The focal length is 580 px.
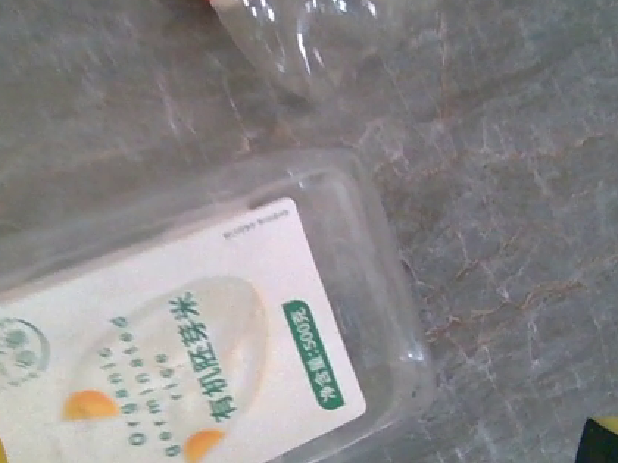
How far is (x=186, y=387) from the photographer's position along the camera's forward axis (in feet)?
0.450

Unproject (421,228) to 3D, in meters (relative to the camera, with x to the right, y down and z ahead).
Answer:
(0.042, -0.001, 0.218)

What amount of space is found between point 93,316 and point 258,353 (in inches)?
1.59

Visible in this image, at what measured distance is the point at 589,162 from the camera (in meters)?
0.245

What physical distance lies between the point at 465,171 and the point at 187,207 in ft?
0.352

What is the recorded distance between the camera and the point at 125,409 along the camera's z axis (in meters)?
0.132

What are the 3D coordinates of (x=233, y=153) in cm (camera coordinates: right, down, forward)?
(-2.6, -2.6, 19.5)

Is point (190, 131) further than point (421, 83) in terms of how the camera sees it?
No

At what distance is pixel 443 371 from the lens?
221 mm

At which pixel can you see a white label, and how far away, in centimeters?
(187, 366), 13.8 centimeters

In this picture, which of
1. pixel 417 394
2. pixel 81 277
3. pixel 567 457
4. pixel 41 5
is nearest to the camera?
pixel 81 277

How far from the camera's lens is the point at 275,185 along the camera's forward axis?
0.655 ft

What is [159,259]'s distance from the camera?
0.440 feet

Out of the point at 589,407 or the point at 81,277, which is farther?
the point at 589,407

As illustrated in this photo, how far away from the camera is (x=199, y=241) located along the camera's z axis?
5.38 inches

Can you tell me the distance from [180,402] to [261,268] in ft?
0.123

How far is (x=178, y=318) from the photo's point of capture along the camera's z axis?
0.137 metres

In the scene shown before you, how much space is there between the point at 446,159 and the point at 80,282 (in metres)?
0.145
